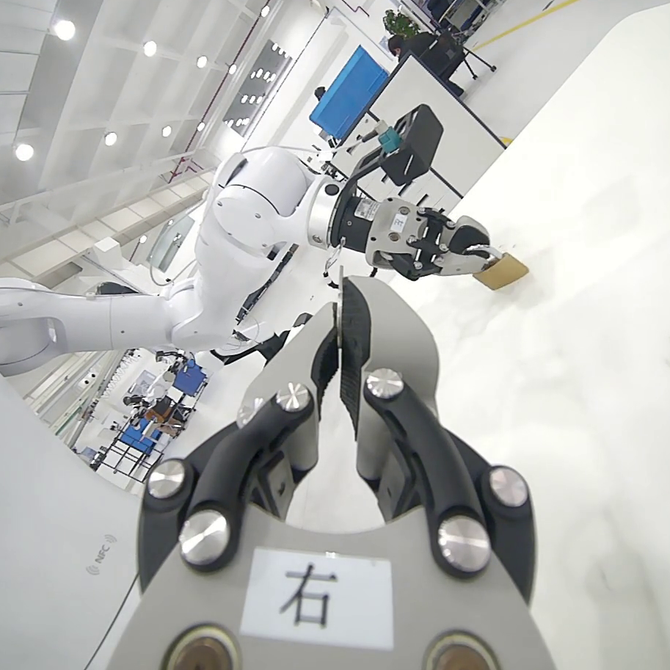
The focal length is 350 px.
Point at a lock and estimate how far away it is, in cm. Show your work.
Pixel: (505, 270)
Opposite edges: (485, 285), (519, 261)
Span in pixels = √((519 - 485)² + (285 - 261)²) = 42 px
Physical span ≈ 4.0 cm
Depth = focal length · physical span / span in pixels = 350 · 4.0 / 42 = 33.3 cm
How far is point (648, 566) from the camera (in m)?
0.15
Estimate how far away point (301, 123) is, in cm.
616.4
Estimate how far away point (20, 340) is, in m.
0.47
